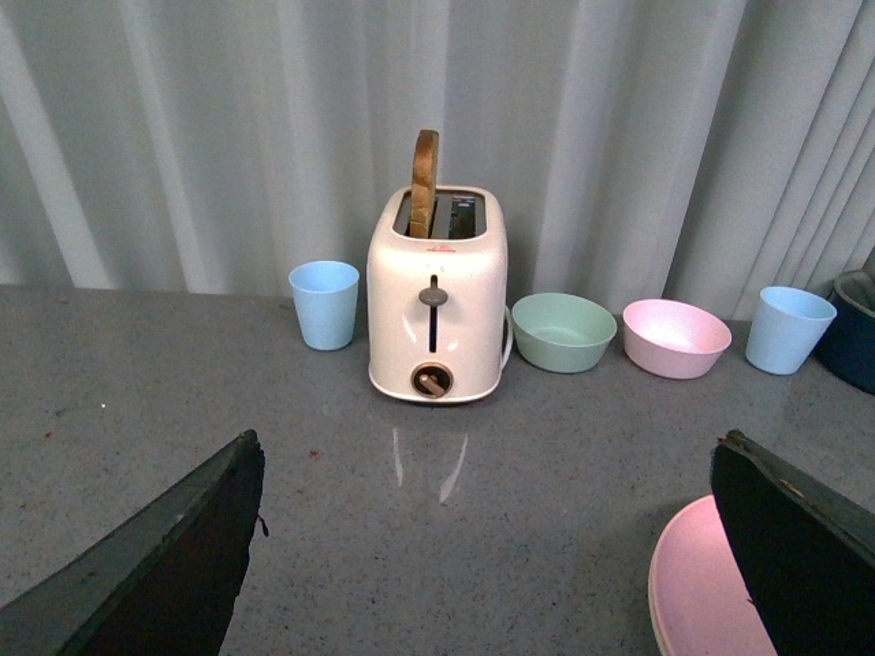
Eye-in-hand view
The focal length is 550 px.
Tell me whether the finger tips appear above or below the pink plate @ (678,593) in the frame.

above

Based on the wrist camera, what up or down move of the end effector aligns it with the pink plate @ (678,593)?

268mm down

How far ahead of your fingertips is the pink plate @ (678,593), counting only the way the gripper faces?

~155mm

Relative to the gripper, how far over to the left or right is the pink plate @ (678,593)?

157mm right

